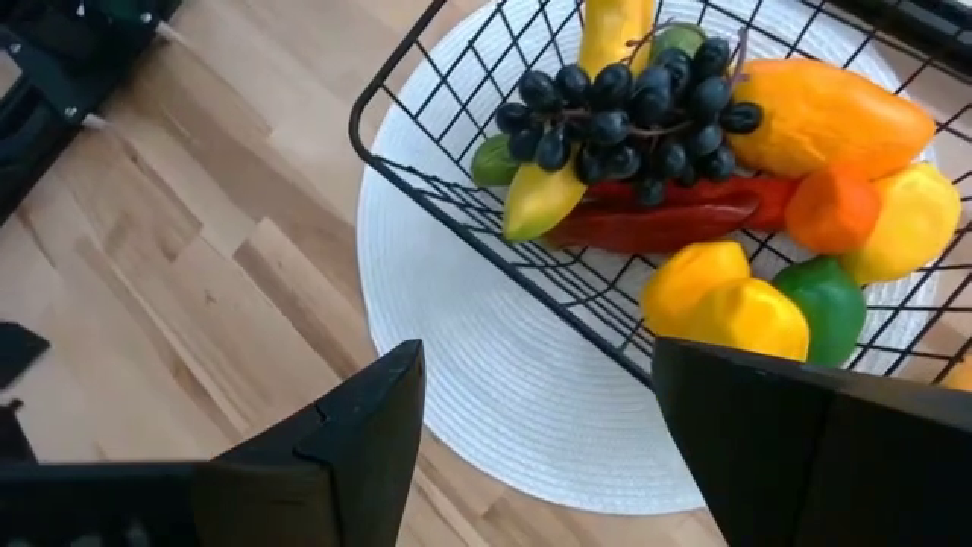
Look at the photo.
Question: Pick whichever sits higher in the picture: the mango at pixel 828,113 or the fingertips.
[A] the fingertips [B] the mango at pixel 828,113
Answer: B

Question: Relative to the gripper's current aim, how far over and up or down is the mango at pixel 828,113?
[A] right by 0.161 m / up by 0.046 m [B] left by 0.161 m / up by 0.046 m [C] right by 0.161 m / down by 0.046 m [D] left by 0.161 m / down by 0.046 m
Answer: A

